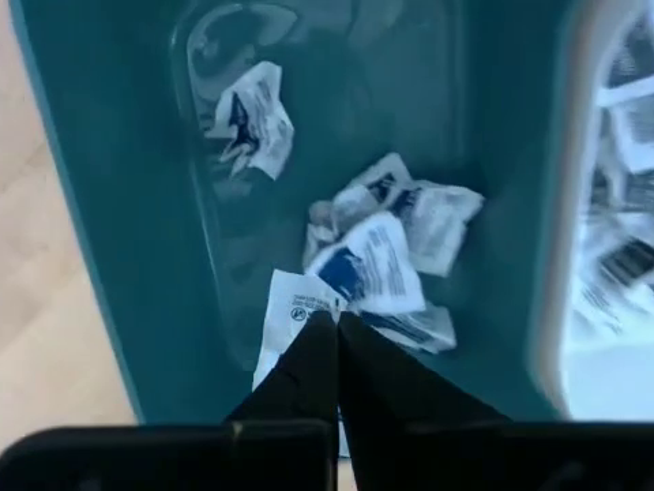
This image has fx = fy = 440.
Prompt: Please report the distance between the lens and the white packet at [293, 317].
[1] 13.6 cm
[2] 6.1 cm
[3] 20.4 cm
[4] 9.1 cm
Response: 3

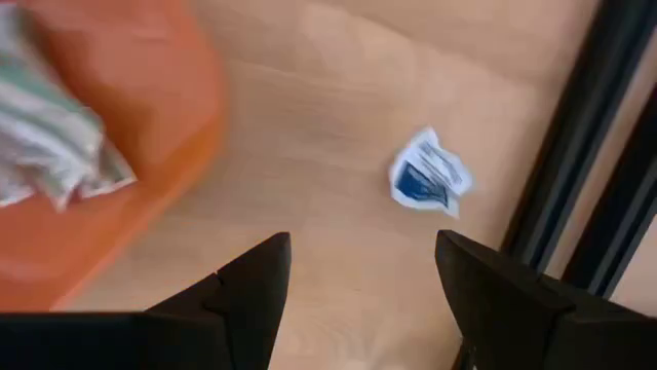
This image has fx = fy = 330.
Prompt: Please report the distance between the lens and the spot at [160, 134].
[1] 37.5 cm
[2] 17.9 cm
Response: 2

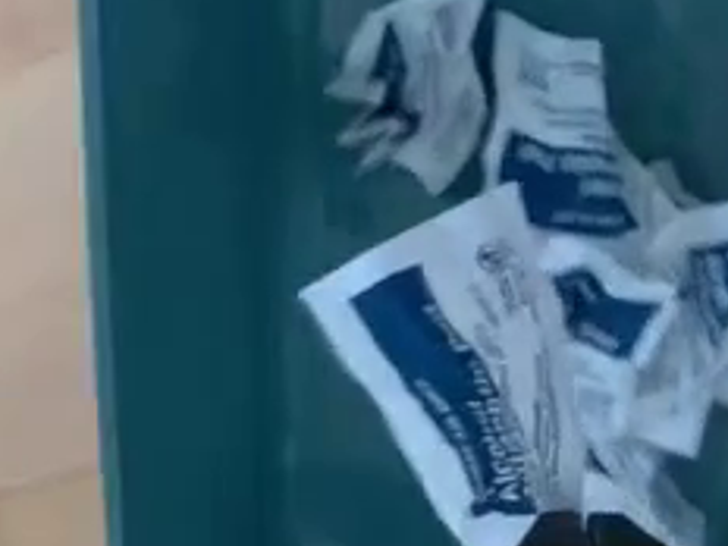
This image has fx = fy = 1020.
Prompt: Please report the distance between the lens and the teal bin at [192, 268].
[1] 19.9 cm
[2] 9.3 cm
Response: 1

